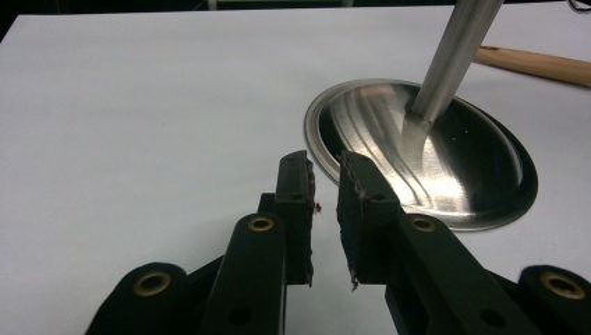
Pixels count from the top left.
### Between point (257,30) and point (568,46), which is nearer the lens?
Should be point (257,30).

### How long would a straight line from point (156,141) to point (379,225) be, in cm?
I'd say 14.7 centimeters.

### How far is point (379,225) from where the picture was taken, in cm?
7.7 centimeters from the camera.

